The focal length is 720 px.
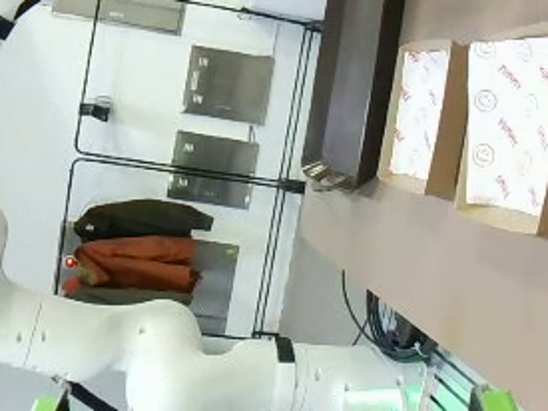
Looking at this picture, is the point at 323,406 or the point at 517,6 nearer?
the point at 517,6

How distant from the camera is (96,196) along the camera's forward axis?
4246mm

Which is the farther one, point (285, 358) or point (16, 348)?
point (285, 358)

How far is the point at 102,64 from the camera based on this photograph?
13.921ft

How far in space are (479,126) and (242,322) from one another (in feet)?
12.934

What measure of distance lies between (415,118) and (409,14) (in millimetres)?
165

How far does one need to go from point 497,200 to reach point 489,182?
17mm

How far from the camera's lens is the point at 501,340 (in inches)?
21.06

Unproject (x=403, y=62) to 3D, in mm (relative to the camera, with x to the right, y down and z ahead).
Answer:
(139, -153, 760)

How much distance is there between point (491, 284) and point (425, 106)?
21.1cm

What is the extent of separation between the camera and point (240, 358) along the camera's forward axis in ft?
3.209

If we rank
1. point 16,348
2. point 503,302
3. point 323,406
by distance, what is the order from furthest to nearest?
point 323,406
point 16,348
point 503,302

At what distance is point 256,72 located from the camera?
4418 mm

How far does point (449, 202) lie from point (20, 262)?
390.3 centimetres

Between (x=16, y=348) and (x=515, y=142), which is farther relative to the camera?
(x=16, y=348)

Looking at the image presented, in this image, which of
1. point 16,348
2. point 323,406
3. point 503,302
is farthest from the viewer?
point 323,406

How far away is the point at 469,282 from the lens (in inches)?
23.60

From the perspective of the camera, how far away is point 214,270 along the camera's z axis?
4.379 metres

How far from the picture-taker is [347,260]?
91.1 cm

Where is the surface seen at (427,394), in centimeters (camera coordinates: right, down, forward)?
(20.3, 24.8, 92.1)

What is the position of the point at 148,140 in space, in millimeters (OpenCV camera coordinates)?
(-755, -390, 4302)

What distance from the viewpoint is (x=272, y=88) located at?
443.5 cm

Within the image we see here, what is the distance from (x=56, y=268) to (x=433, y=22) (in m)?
3.803
